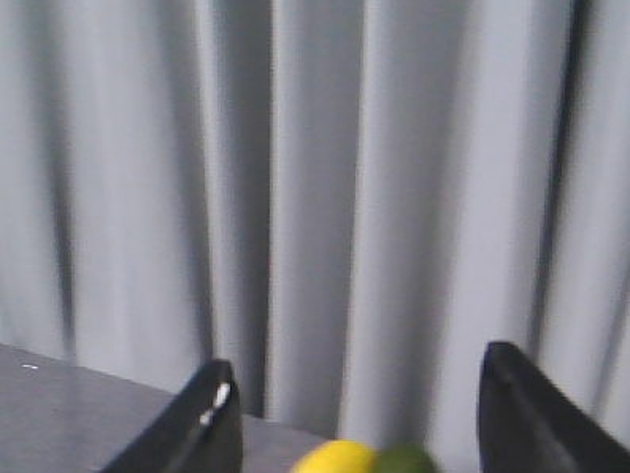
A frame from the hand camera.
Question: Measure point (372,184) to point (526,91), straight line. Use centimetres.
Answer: ~15.9cm

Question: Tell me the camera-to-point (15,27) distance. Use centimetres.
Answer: ~79.3cm

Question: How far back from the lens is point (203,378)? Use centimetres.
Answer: ~10.7cm

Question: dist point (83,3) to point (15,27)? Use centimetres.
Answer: ~8.5cm

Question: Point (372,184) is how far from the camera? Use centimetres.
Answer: ~67.6cm

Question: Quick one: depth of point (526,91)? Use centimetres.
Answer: ~58.1cm

